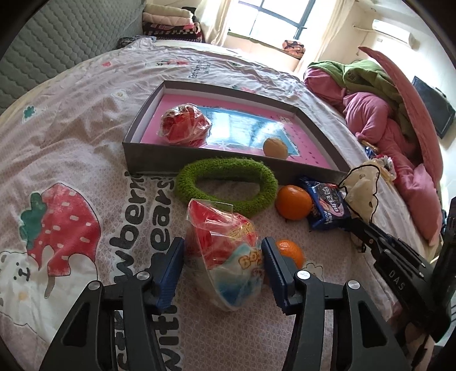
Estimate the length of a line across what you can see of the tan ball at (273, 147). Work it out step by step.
Actual size ≈ 3.2 cm
Endpoints: (262, 145), (288, 150)
Size in the image = √((288 - 262)² + (150 - 145)²) = 26 px
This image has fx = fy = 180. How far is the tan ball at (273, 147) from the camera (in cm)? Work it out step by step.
Distance = focal length × actual size / size in the image = 180 × 3.2 / 26 = 22.2 cm
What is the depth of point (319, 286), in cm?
6.5
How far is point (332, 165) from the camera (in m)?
0.258
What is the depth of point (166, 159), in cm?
15.7
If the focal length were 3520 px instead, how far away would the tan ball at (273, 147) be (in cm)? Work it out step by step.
Distance = focal length × actual size / size in the image = 3520 × 3.2 / 26 = 433.2 cm
